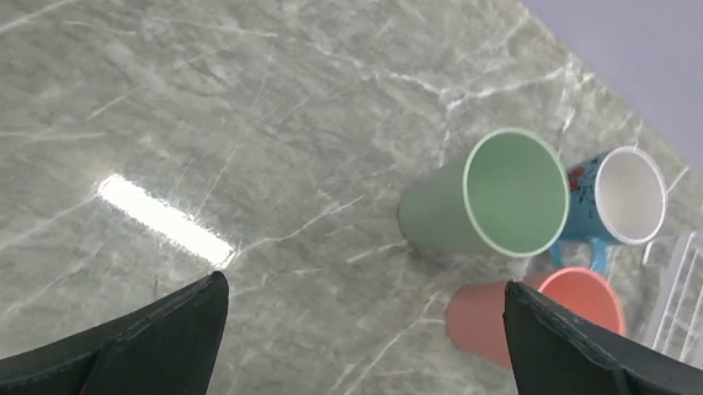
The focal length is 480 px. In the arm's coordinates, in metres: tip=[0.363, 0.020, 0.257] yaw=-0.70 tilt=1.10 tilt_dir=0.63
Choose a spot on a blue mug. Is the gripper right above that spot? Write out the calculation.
Blue mug: at (619, 195)
Spot straight below the gripper: (242, 299)
Offset right in the picture ≈ 0.310 m
Offset up in the picture ≈ 0.099 m
Picture right, in the arm's axes = (cos(yaw), sin(yaw)) = (cos(-0.70), sin(-0.70)) = (0.765, -0.644)
Picture up, in the arm's axes = (-sin(yaw), cos(yaw)) = (0.644, 0.765)
Move = offset right × picture right + offset up × picture up = 0.310 × (0.765, -0.644) + 0.099 × (0.644, 0.765) = (0.301, -0.124) m
Goal = tip + move = (0.363, 0.020) + (0.301, -0.124) = (0.664, -0.104) m
Distance to move = √(0.301² + (-0.124)²) = 0.326 m
Lined up (within 0.02 m)? 0.326 ≥ 0.02, so no
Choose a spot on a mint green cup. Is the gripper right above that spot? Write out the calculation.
Mint green cup: at (499, 198)
Spot straight below the gripper: (242, 299)
Offset right in the picture ≈ 0.183 m
Offset up in the picture ≈ 0.084 m
Picture right, in the arm's axes = (cos(yaw), sin(yaw)) = (cos(-0.70), sin(-0.70)) = (0.765, -0.644)
Picture up, in the arm's axes = (-sin(yaw), cos(yaw)) = (0.644, 0.765)
Move = offset right × picture right + offset up × picture up = 0.183 × (0.765, -0.644) + 0.084 × (0.644, 0.765) = (0.194, -0.054) m
Goal = tip + move = (0.363, 0.020) + (0.194, -0.054) = (0.557, -0.034) m
Distance to move = √(0.194² + (-0.054)²) = 0.201 m
Lined up (within 0.02 m)? 0.201 ≥ 0.02, so no
